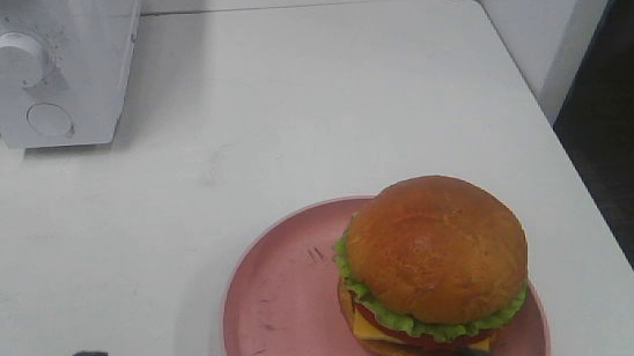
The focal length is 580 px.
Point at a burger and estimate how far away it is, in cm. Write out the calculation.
Location: (435, 265)
Opposite edges: (339, 272), (526, 272)
Apparent span = 526 - 339 = 187 px
Actual span ~ 10.7 cm
Distance = focal length * actual span / apparent span = 580 * 10.7 / 187 = 33.2 cm
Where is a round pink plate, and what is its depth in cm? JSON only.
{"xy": [289, 355], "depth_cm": 38.3}
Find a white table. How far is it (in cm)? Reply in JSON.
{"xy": [255, 115], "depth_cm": 56.1}
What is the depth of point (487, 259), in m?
0.320
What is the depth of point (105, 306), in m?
0.421
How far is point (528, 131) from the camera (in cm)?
53.2
